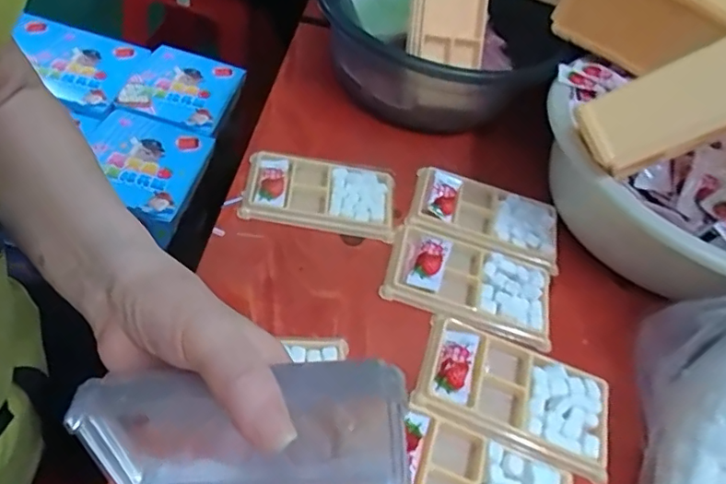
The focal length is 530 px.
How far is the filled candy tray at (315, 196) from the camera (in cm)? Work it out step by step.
Edge pixels: (245, 183), (393, 207)
Real size ≈ 13.7 cm
Size in the image = √((393 − 245)² + (207 − 183)²) = 150 px
Depth = focal length × real size ÷ size in the image = 530 × 13.7 ÷ 150 = 48.4 cm
